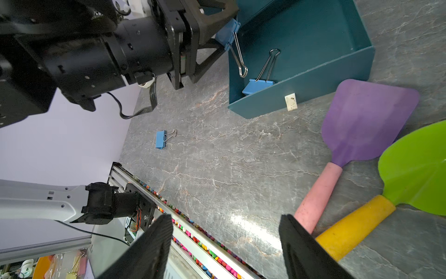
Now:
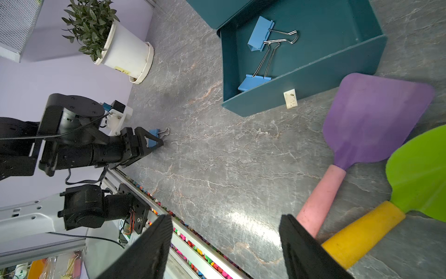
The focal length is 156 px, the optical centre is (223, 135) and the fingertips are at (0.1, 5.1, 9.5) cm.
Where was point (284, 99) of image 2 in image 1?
[285, 102]
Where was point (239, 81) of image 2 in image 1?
[243, 85]
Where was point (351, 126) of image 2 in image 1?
[347, 127]
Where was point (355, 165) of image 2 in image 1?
[350, 162]
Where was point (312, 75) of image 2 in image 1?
[311, 81]
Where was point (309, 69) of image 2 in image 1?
[308, 75]
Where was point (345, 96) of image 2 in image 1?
[341, 100]
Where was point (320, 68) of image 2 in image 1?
[318, 74]
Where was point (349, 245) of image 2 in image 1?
[344, 234]
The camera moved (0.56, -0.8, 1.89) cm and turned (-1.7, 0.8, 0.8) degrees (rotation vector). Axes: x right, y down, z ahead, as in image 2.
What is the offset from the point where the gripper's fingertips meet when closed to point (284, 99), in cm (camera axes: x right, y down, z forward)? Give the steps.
Same point in image 1: (285, 102)
Lens distortion: small
With the camera's turn undone = (285, 102) rotated by (1.7, -0.8, -0.8) degrees = (282, 96)
Parallax in y = 96 - 99 = -3 px, too small to triangulate
Depth ~ 23.1 cm
Right of the camera ~ 8.9 cm
Down from the camera ~ -5.0 cm
From the fingertips = (right, down, depth) - fingertips = (8.9, -5.0, 23.1) - (0.1, 5.1, 9.5) = (8.8, -10.1, 13.6) cm
Would closing now pinch that exact spot? no
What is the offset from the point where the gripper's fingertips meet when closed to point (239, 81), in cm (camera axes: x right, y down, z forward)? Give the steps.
Same point in image 1: (243, 85)
Lens distortion: small
With the camera's turn undone = (243, 85) rotated by (1.7, -0.8, -0.8) degrees = (240, 80)
Parallax in x = 240 - 239 = 1 px, too small to triangulate
Depth ~ 29.3 cm
Right of the camera ~ 3.0 cm
Down from the camera ~ -9.5 cm
From the fingertips = (right, down, depth) - fingertips = (3.0, -9.5, 29.3) - (0.1, 5.1, 9.5) = (2.9, -14.6, 19.8) cm
Would closing now pinch that exact spot? no
